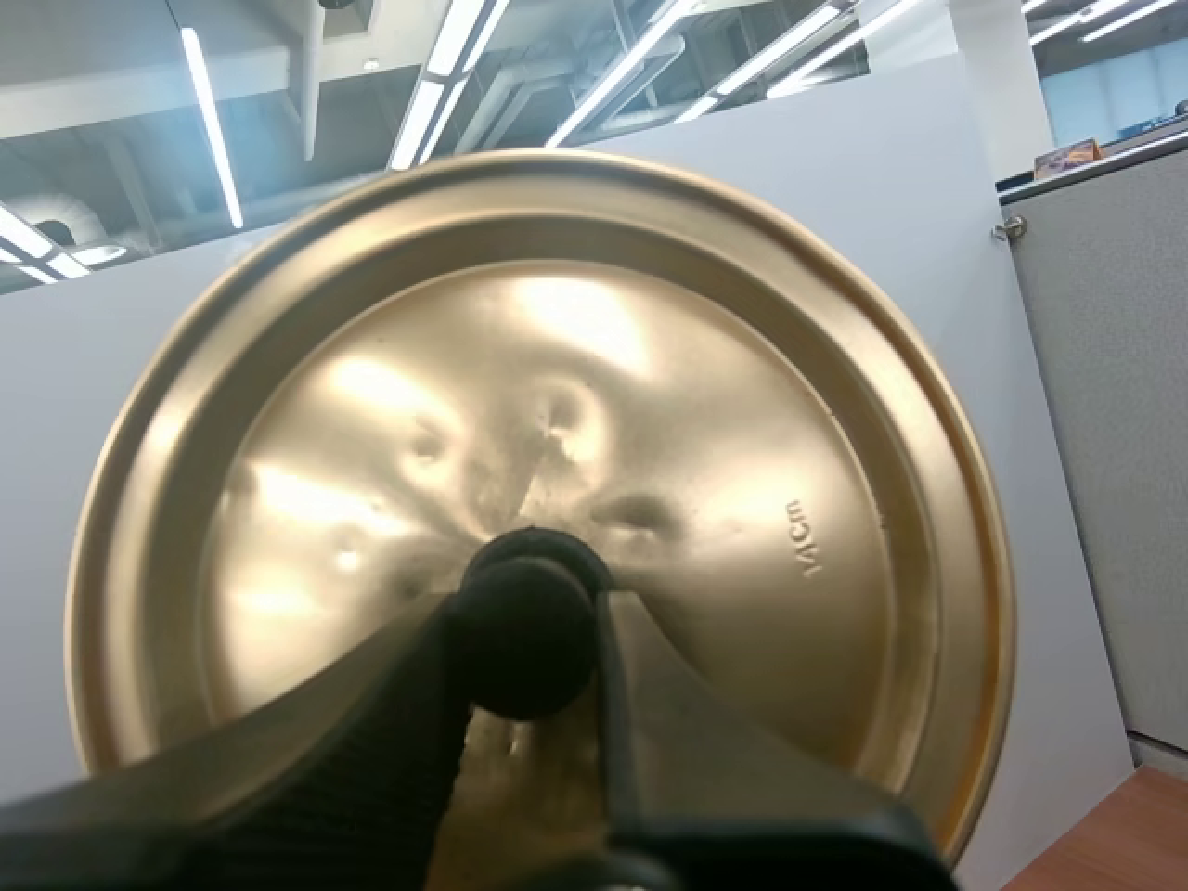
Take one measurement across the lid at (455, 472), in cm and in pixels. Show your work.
Actual span ≈ 17.8 cm
Edges: (109, 438), (1001, 528)
Span in the image = sqrt((1001 - 109)^2 + (528 - 438)^2) = 897 px
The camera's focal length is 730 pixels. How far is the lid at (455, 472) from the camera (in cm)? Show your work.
Depth = focal length * actual span / span in the image = 730 * 17.8 / 897 = 14.5 cm
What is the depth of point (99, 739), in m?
0.139
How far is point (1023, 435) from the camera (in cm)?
69.9
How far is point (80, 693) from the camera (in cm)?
14.0
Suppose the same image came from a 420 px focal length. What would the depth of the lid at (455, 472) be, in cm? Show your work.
Depth = focal length * actual span / span in the image = 420 * 17.8 / 897 = 8.3 cm
